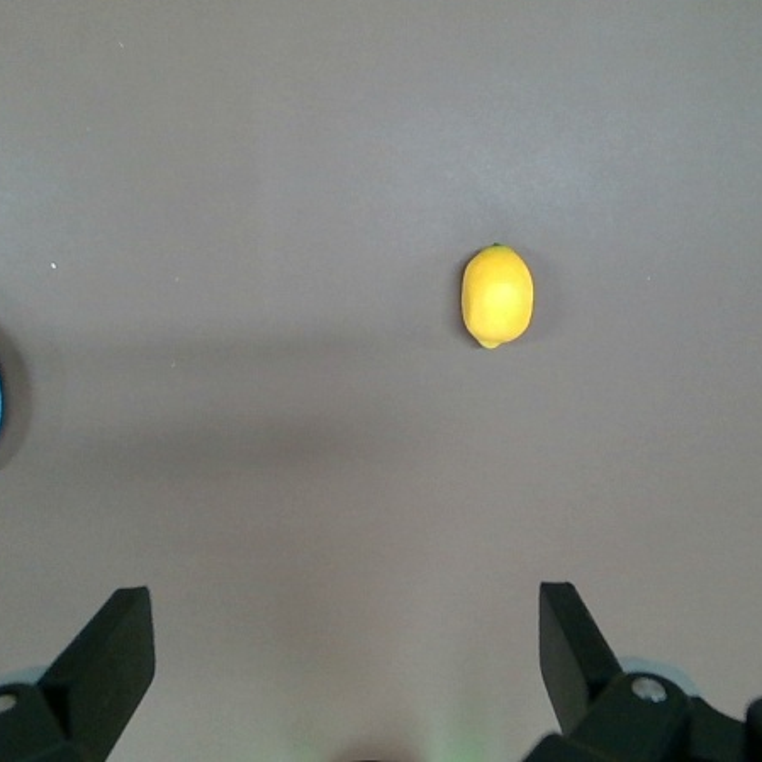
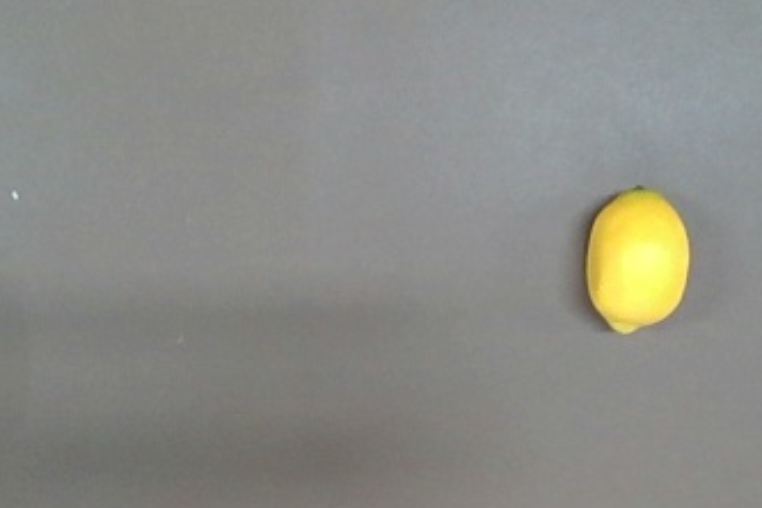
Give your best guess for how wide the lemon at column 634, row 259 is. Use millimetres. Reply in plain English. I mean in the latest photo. Somewhere near 63 mm.
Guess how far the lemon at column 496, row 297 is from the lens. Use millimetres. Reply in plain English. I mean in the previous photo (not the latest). 547 mm from the camera.
